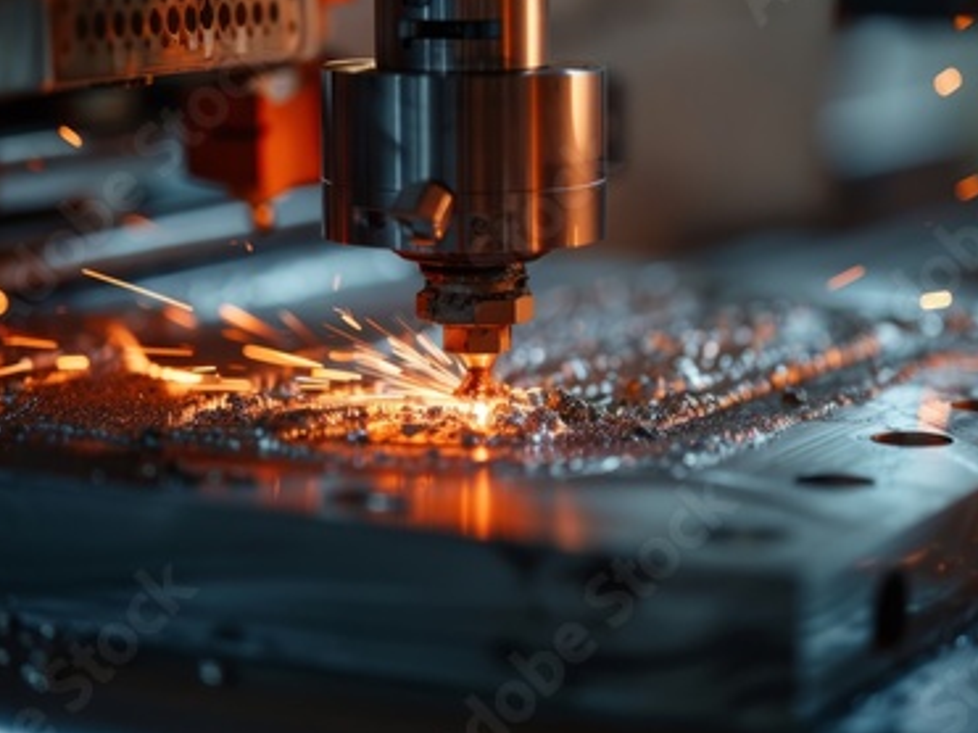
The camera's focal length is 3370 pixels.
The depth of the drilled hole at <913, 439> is 68.0 centimeters.
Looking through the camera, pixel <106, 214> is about 83.7 centimeters away.
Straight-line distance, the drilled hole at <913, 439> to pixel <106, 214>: 24.5 centimeters.
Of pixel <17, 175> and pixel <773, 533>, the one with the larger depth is pixel <17, 175>.
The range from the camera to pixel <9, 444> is 66.9 centimeters.
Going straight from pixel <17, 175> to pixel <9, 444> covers 16.6 centimeters.
